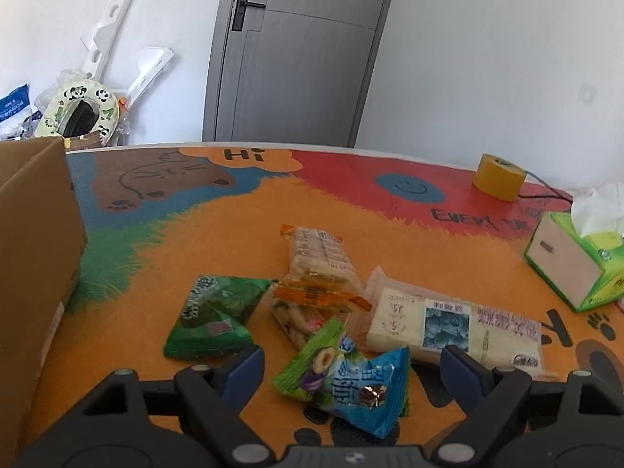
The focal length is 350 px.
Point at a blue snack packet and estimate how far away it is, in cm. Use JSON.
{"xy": [332, 376], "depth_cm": 15.8}
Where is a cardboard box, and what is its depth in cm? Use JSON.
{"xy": [591, 270], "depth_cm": 26.9}
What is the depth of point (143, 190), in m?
0.297
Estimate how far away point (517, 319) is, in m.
0.209
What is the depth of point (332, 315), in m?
0.189
